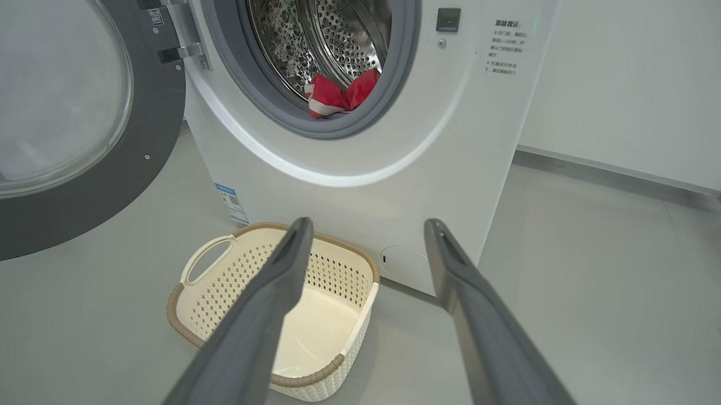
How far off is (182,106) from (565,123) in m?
0.874

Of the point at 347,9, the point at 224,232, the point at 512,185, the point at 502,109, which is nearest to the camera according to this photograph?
the point at 502,109

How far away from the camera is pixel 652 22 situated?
1.807ft

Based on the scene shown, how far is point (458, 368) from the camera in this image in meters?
0.438

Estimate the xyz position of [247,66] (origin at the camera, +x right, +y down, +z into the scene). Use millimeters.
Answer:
(-180, -217, 440)

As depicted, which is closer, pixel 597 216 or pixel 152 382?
pixel 152 382

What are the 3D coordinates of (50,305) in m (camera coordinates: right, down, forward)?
(-0.635, 0.213, 0.540)

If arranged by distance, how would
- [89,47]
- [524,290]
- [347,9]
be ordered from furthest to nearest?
[347,9]
[524,290]
[89,47]

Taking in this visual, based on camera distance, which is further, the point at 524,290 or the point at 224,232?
the point at 224,232

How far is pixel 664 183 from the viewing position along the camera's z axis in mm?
717

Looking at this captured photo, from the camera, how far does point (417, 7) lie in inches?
10.90

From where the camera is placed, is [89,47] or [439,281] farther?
[89,47]

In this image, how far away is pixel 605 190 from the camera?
78.4 centimetres

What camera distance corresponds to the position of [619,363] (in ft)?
1.424

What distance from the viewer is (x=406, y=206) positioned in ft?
1.351

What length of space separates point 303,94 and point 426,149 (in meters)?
0.277

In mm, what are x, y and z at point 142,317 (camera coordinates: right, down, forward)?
(-411, 218, 517)

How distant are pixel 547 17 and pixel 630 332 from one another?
547 mm

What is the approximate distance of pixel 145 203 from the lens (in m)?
0.800

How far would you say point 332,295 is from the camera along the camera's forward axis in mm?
518

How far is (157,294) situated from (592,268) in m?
0.890

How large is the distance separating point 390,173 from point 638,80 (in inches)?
26.62

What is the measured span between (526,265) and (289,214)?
0.499m
